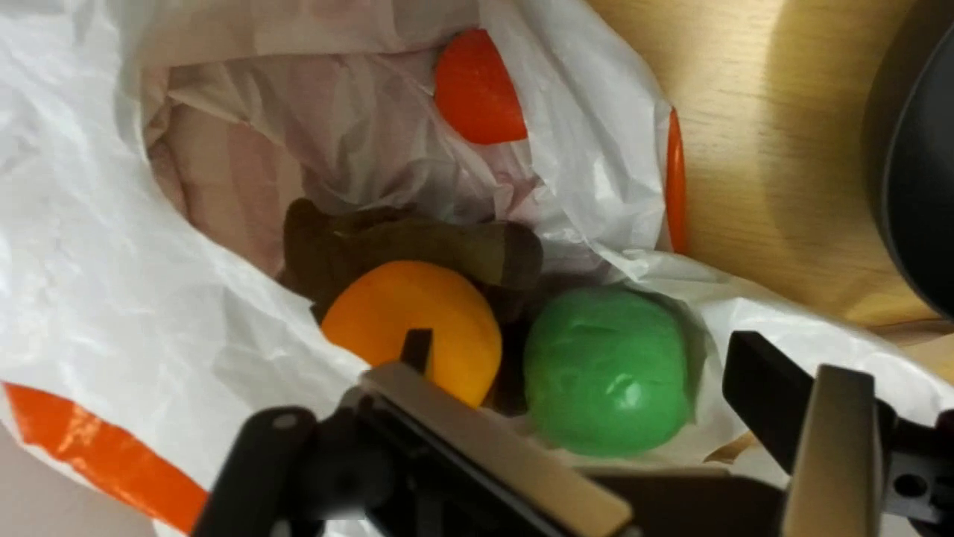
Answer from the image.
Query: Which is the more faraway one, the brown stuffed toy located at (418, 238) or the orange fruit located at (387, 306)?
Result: Probably the brown stuffed toy.
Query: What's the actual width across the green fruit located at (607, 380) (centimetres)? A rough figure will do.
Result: 7 centimetres, roughly.
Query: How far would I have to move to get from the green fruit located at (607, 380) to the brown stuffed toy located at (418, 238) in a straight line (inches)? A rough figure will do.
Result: I get 4 inches.
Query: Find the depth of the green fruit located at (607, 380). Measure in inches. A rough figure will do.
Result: It's roughly 9 inches from the lens.
